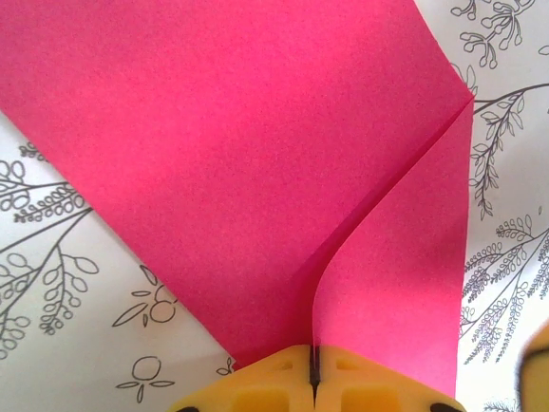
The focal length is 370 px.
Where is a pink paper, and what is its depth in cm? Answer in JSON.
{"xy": [233, 133], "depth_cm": 8.3}
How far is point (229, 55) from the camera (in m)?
0.082
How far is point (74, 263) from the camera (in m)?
0.074
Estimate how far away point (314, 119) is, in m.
0.091
